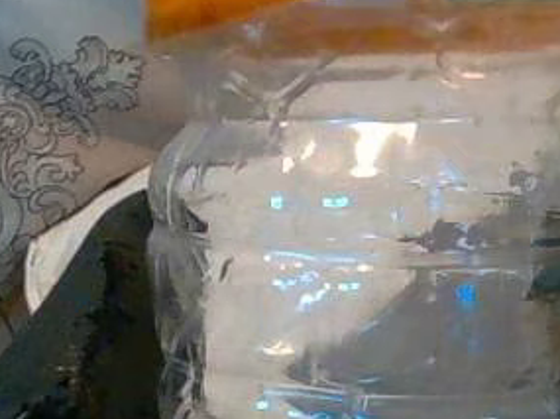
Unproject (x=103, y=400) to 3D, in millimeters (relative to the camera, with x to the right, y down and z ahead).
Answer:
(-15, 16, 69)

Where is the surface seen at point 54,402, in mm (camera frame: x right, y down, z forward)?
(-18, 15, 65)

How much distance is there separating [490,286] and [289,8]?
29 mm

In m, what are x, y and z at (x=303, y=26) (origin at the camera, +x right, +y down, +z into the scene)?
(0.002, -0.015, 0.067)

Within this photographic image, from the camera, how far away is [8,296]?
696 mm

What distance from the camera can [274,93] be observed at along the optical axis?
0.072m

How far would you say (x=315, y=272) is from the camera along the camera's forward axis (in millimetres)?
72

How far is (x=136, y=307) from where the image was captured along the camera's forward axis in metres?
0.077

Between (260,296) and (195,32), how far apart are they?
24mm

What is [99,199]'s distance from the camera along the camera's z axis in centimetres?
70.5

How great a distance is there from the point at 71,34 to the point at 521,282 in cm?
65.5

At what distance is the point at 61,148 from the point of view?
69.6cm

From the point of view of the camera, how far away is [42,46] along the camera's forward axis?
0.670m

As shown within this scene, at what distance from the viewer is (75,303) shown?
73 millimetres

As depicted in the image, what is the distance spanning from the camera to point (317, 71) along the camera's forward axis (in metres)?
0.070
